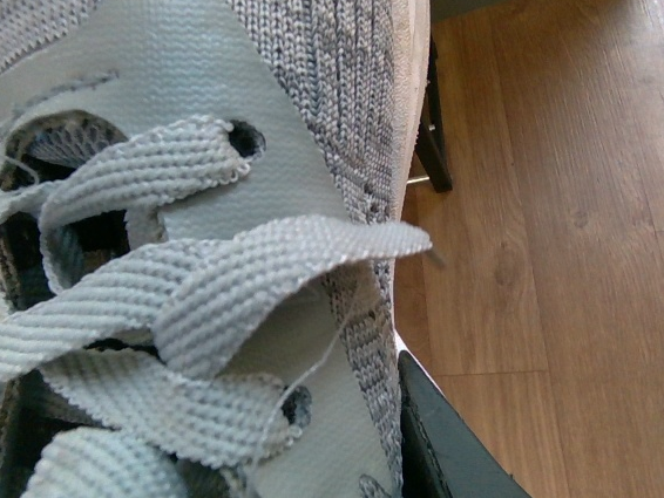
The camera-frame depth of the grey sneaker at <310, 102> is 7.0cm.
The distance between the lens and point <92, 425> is 6.1cm.
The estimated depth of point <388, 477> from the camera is 6.8cm.
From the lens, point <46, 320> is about 6.1cm away.
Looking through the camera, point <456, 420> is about 7.4cm away.
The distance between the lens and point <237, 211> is 6.3cm.
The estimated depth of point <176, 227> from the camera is 6.2cm.
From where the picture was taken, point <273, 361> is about 6.1cm away.
